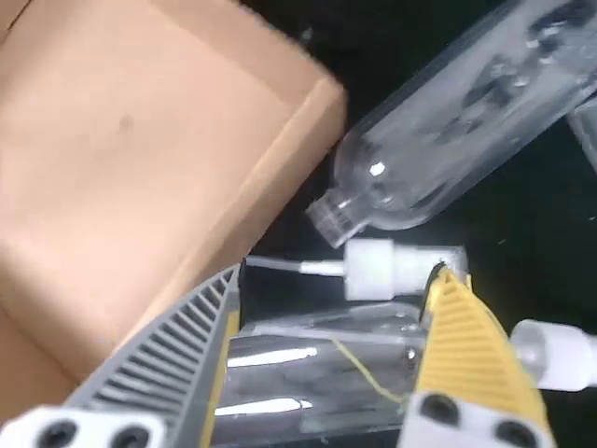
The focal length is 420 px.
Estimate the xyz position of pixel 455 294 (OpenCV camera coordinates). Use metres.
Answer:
(0.045, 0.020, 0.113)

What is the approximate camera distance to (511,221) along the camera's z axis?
0.170 meters

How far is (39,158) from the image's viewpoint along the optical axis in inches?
7.95

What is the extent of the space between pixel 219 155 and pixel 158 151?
29 mm

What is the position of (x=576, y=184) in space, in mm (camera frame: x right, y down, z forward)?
(115, -14, 168)

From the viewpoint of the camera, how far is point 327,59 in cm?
19.1

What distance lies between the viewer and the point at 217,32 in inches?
6.98

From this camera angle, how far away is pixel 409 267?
0.162 metres

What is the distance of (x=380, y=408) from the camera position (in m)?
0.166

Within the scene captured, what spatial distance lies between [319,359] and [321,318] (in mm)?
16

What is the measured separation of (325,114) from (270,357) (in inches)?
3.91

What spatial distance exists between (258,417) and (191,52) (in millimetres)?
162

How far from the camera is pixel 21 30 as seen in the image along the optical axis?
0.194 m

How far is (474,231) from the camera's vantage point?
0.564 ft
